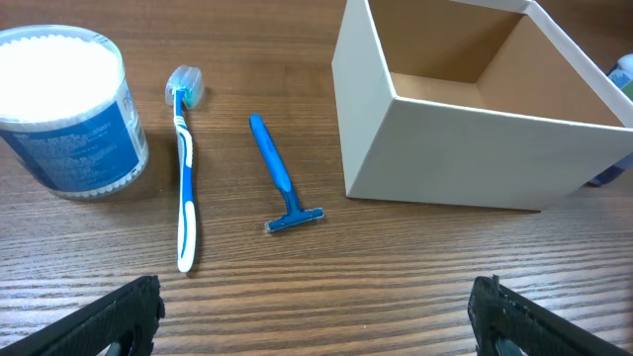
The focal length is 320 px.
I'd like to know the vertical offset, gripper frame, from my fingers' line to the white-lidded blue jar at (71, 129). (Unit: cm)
up by 2.1
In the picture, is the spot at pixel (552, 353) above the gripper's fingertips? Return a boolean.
false
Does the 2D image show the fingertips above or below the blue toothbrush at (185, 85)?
below
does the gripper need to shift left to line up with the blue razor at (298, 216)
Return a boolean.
true
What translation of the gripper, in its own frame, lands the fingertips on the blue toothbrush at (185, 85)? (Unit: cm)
left by 11.4, up by 2.3, forward by 21.3
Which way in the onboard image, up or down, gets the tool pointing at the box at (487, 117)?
up
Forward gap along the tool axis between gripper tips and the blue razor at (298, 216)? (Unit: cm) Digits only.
12.6
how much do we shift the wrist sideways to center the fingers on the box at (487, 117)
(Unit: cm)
right by 10.7
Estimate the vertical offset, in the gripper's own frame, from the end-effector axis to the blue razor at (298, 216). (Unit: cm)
down by 5.4
